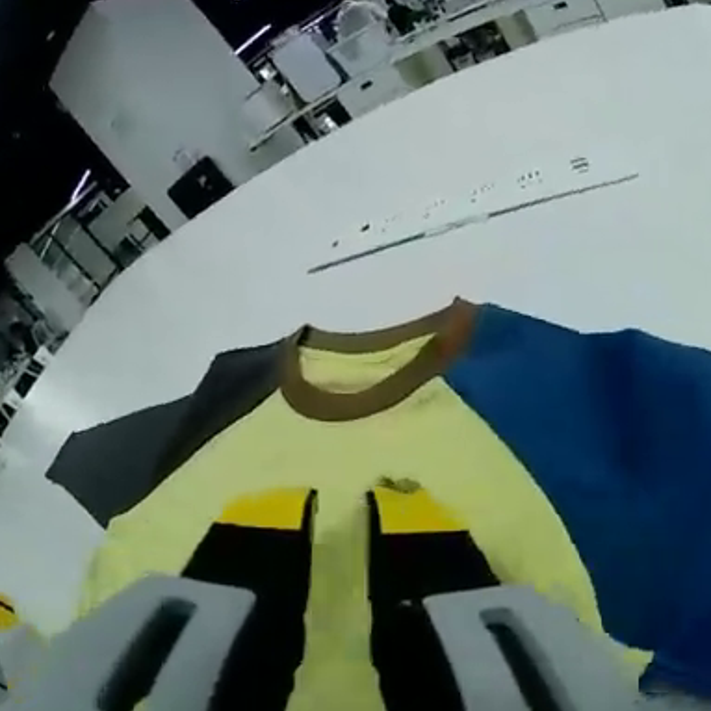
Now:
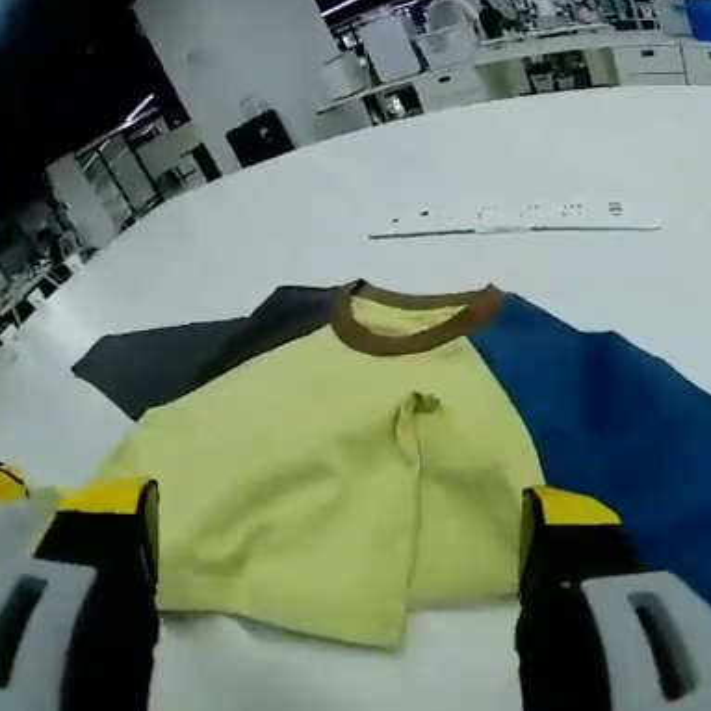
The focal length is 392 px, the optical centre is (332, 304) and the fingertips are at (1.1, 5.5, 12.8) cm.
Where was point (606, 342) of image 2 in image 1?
[623, 344]
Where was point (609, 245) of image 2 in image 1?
[581, 211]
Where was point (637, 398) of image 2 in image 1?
[676, 409]
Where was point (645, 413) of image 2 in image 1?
[689, 426]
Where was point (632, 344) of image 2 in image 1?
[655, 338]
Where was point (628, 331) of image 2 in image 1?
[642, 319]
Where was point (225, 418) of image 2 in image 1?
[187, 522]
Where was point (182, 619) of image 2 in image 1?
out of view
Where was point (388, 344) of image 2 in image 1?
[348, 404]
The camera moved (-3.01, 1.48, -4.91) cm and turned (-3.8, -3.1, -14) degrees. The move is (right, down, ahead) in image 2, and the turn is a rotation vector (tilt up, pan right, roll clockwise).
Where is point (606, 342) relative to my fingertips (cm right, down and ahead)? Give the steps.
Same point in image 1: (623, 344)
Lens distortion: too large to triangulate
Depth ~ 17.1 cm
Right of the camera ~ 14.5 cm
Down from the camera ~ 2.0 cm
Offset = (right, down, depth) - fingertips = (14.5, 2.0, 17.1) - (1.1, 5.5, 12.8) = (13.4, -3.5, 4.3) cm
Between the fingers? no
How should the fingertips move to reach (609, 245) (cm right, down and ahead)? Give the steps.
Same point in image 1: (581, 211)
Lens distortion: too large to triangulate
Depth ~ 24.5 cm
Right of the camera ~ 21.3 cm
Down from the camera ~ -4.5 cm
Offset = (right, down, depth) - fingertips = (21.3, -4.5, 24.5) - (1.1, 5.5, 12.8) = (20.2, -10.0, 11.7) cm
Between the fingers? no
